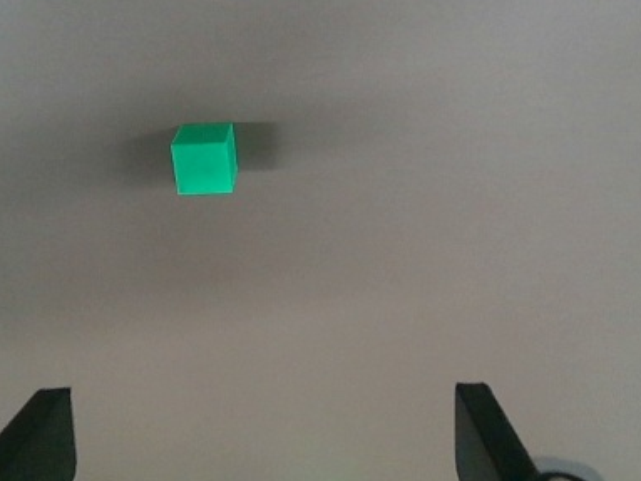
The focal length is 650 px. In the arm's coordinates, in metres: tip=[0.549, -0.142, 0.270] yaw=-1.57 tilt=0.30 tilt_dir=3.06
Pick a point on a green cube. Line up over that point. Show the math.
Green cube: at (201, 146)
Spot straight below the gripper: (297, 81)
Error right in the image ≈ -0.058 m
Error up in the image ≈ -0.031 m
Image right, in the arm's axes = (cos(yaw), sin(yaw)) = (cos(-1.57), sin(-1.57)) = (0.001, -1.000)
Image up, in the arm's axes = (-sin(yaw), cos(yaw)) = (1.000, 0.001)
Move = error right * image right + error up * image up = -0.058 * (0.001, -1.000) + (-0.031) * (1.000, 0.001) = (-0.031, 0.058) m
New position = tip + move = (0.549, -0.142) + (-0.031, 0.058) = (0.518, -0.084) m
Length of the move = sqrt((-0.031)^2 + 0.058^2) = 0.066 m
Already lined up (within 0.02 m)? 0.066 >= 0.02, so no
